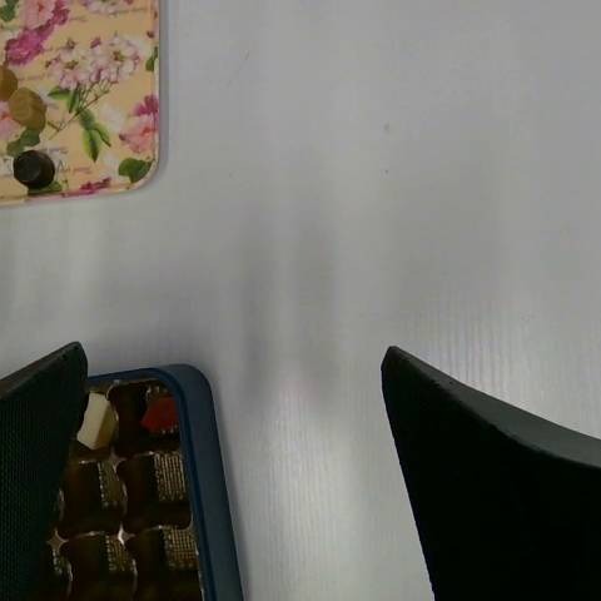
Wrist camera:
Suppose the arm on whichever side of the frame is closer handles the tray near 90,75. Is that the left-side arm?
Yes
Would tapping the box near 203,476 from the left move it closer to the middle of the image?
Yes
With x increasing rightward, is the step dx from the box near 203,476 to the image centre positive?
Yes
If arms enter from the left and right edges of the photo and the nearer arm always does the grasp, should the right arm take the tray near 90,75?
No
